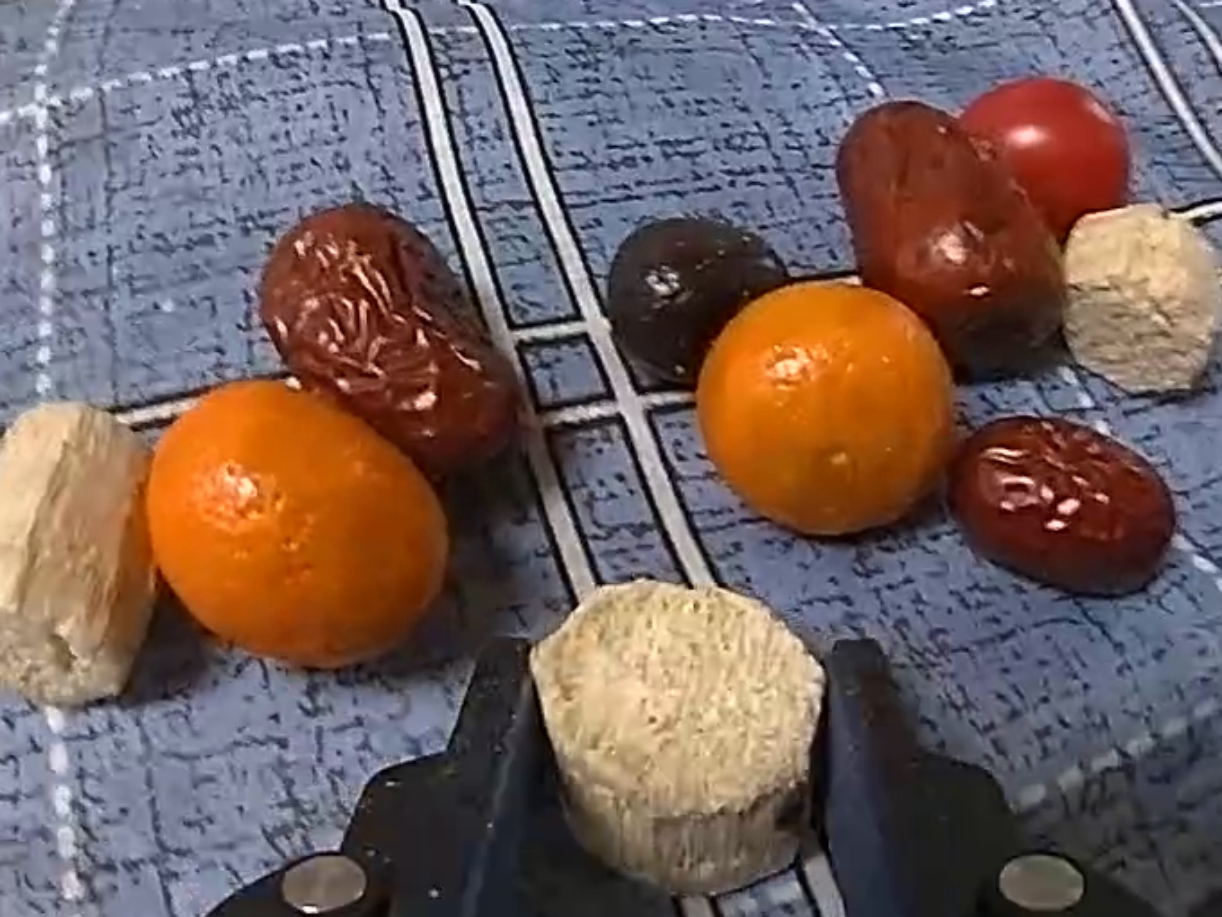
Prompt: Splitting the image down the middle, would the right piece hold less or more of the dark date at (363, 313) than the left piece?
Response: less

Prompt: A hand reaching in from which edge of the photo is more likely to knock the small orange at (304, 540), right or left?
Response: left

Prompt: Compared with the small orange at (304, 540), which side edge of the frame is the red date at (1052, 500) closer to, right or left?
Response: right

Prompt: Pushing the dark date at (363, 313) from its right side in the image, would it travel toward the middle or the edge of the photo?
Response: the edge

